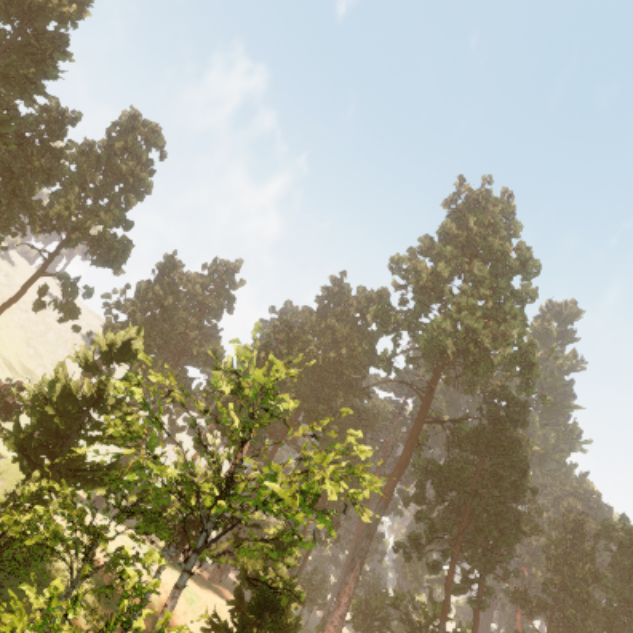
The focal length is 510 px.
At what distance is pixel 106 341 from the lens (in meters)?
27.7

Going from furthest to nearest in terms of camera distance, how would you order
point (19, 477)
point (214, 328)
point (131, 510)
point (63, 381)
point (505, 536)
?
1. point (214, 328)
2. point (505, 536)
3. point (19, 477)
4. point (63, 381)
5. point (131, 510)

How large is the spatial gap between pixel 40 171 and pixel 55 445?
2296 centimetres

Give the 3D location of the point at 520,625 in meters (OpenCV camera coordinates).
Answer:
(26.75, 40.54, 68.66)

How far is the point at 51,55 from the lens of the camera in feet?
115

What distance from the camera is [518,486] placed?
46.3 metres

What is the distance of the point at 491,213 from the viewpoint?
199 ft

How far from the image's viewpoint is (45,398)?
2463cm

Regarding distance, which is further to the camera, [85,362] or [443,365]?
[443,365]

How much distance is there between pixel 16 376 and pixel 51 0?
57.8m

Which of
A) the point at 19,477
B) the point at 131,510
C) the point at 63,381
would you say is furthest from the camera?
the point at 19,477

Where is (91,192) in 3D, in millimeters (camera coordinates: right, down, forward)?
(-19076, -10579, 42867)

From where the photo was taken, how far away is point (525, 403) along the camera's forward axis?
175 feet

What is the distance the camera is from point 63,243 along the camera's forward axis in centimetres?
4080

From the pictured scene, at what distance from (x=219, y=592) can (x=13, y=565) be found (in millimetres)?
34482

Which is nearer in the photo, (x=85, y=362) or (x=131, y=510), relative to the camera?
(x=131, y=510)

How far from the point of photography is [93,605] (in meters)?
29.1

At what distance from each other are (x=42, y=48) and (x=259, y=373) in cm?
2969

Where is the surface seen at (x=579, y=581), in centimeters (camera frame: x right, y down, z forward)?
(2779, 2789, 5525)

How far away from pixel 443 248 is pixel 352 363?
16263 millimetres

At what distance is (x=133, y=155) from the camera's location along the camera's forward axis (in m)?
45.0

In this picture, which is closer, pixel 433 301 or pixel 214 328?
pixel 433 301

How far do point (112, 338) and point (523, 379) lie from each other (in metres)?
40.0
